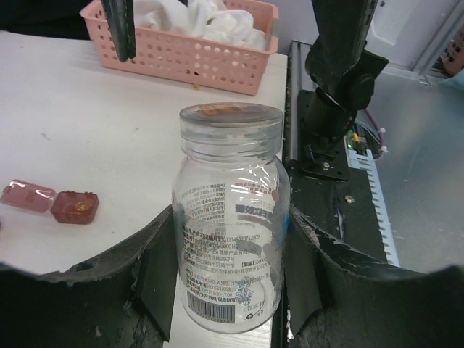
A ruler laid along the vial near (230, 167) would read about 95 millimeters.
